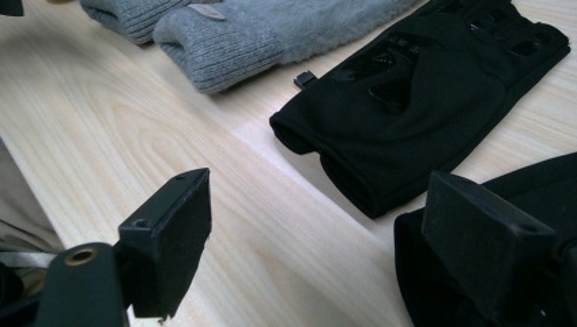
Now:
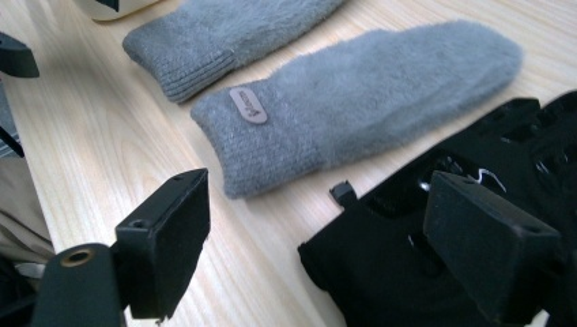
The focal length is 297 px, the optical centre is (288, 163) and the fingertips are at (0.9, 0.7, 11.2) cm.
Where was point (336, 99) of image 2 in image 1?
out of view
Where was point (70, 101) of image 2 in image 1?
[32, 64]
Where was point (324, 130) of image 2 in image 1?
[279, 20]
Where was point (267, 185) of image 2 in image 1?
[233, 72]
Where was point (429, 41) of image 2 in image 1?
out of view
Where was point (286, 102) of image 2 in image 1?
[242, 11]
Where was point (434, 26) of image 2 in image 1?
out of view
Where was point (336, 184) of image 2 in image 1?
[299, 75]
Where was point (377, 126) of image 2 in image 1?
[327, 12]
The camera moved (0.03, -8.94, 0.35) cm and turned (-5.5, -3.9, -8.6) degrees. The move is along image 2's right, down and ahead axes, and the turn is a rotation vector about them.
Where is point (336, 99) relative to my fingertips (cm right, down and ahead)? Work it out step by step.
In image 1: out of view, so can't triangulate
Depth ≈ 18.8 cm
Right of the camera = (x - centre x) × depth / focal length = (336 - 288) × 18.8 / 297 = 3.0 cm
Down from the camera = (y - centre y) × depth / focal length = (99 - 163) × 18.8 / 297 = -4.1 cm
Offset = (right, down, depth) - fingertips = (3.0, -4.1, 18.8) - (0.9, 0.7, 11.2) = (2.1, -4.8, 7.6) cm
Would the fingertips close on that exact spot? no
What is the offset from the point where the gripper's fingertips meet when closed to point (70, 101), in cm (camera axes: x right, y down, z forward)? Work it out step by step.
In image 1: (32, 64)
Lens distortion: small
Corrected for the turn = (32, 64) rotated by (5.5, 3.9, 8.6) degrees = (75, 2)
Shift in y = 2 - 101 = -99 px
Pixels from centre = 2 - 163 = -161 px
Depth = (focal length × move down - pixels from centre × move ahead) / shift = (297 × (-8.94) - (-161) × 0.35) / (-99) = (-2655.18 - (-56.35)) / (-99) = -2598.83 / (-99) = 26.3 cm
Right of the camera ≈ -19.5 cm
Down from the camera ≈ -5.5 cm
Offset = (right, down, depth) - fingertips = (-19.5, -5.5, 26.3) - (0.9, 0.7, 11.2) = (-20.4, -6.2, 15.1) cm
Would the fingertips close on that exact spot? no
